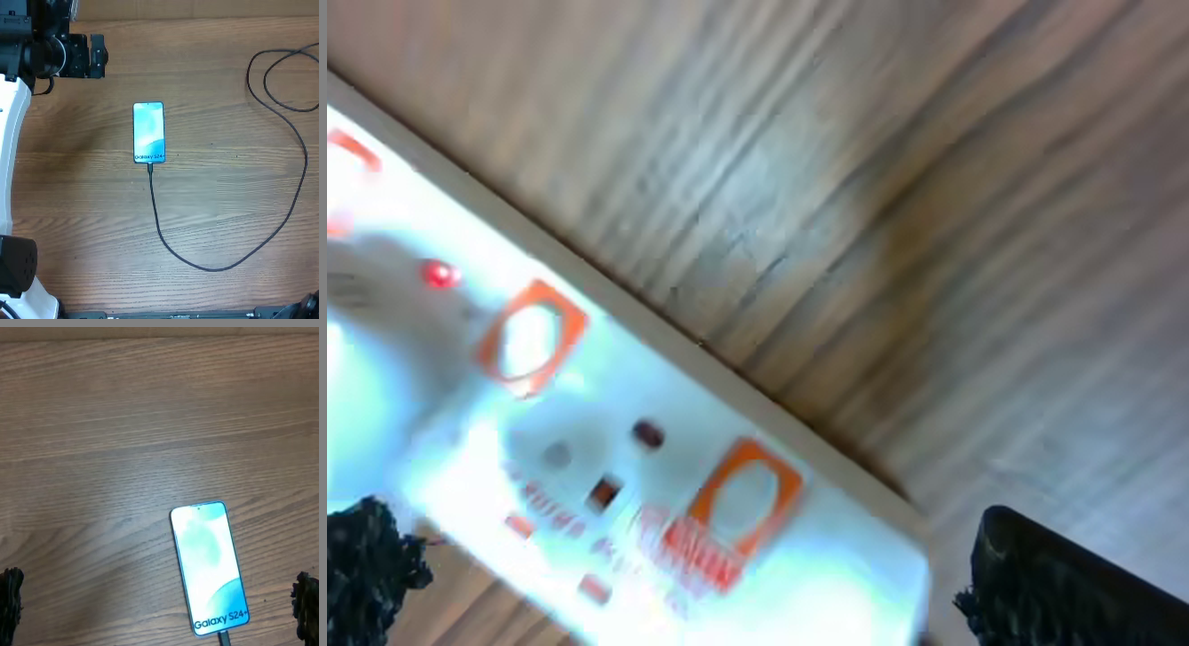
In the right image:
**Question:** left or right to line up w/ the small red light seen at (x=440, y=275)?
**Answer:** Left

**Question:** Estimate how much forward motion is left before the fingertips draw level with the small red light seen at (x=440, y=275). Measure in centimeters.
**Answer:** Approximately 4.0 cm

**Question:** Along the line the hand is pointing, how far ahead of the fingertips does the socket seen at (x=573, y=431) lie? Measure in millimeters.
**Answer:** Approximately 29 mm

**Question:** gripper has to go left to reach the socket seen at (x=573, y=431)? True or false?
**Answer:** True

